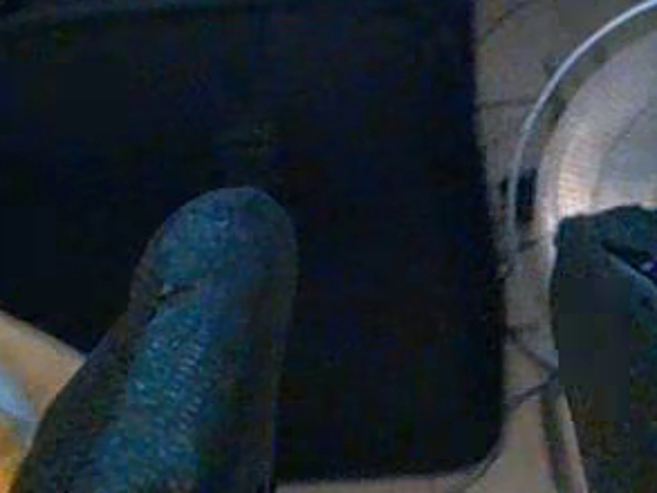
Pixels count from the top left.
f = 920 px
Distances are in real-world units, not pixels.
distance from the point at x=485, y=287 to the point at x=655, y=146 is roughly 0.206 metres
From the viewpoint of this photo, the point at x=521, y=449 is 1.009 metres away.
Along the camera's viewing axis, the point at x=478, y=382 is 0.926 metres out.
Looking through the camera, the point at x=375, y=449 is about 0.973 metres away.
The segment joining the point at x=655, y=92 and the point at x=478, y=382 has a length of 0.330 metres.
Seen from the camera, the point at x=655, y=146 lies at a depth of 0.836 metres.
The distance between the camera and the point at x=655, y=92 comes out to 0.830 metres.
